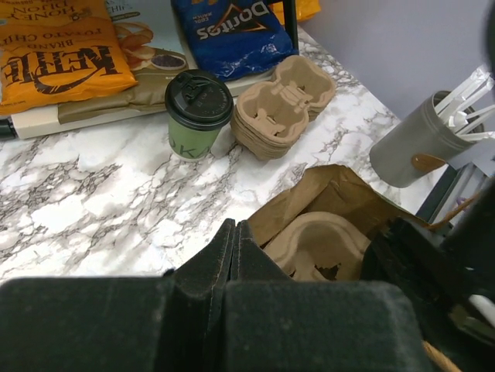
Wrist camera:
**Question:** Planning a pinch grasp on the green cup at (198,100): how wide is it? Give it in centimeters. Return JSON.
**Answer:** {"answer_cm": 7.8}

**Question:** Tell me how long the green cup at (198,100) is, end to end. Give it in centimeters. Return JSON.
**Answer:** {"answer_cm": 11.6}

